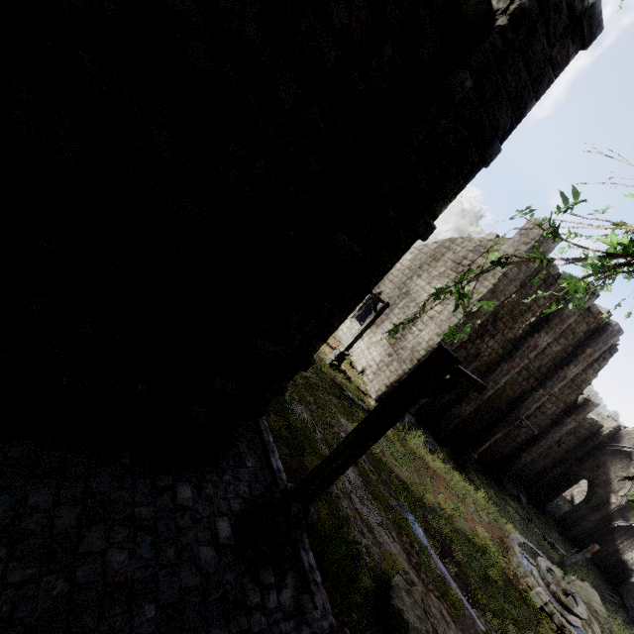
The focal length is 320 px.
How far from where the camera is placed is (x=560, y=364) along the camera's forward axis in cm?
2008

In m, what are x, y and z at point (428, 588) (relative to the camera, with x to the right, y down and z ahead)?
(3.05, 7.43, 8.66)

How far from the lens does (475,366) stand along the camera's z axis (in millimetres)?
18641

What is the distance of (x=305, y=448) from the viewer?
10.1 m

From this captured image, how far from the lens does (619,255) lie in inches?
68.9

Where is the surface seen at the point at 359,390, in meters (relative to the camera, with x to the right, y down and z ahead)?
(2.35, 4.12, 17.69)

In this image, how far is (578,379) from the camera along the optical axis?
21297mm

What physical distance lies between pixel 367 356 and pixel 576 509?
22.1m

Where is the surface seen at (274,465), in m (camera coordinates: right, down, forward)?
(-0.98, 3.46, 7.41)

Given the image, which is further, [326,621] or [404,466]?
[404,466]

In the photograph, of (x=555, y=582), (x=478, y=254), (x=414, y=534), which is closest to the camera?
(x=414, y=534)

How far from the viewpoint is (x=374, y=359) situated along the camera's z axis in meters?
20.2

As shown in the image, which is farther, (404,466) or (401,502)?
(404,466)

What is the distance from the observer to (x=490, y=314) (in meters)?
17.0

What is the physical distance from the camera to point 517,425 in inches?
703

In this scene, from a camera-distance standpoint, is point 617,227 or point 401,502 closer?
point 617,227

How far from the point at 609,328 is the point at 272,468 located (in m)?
22.0

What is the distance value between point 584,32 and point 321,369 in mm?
14316

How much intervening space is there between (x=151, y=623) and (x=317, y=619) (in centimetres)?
273

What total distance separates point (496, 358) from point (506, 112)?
1729cm

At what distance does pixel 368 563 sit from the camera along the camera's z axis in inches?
314

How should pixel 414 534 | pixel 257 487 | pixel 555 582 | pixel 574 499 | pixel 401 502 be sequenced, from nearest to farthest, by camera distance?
1. pixel 257 487
2. pixel 414 534
3. pixel 401 502
4. pixel 555 582
5. pixel 574 499

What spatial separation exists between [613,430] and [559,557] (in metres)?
12.4
